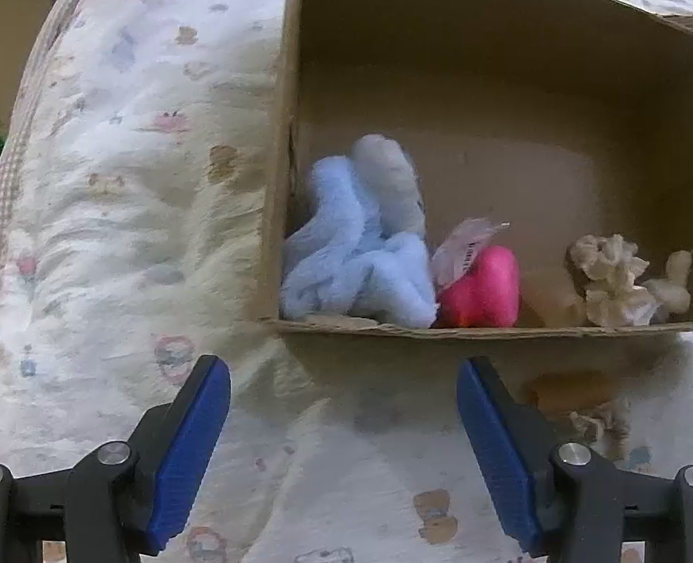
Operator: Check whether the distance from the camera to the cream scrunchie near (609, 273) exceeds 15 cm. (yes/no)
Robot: yes
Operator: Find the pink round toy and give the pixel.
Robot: (481, 288)
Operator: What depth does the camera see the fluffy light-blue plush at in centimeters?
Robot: 19.7 cm
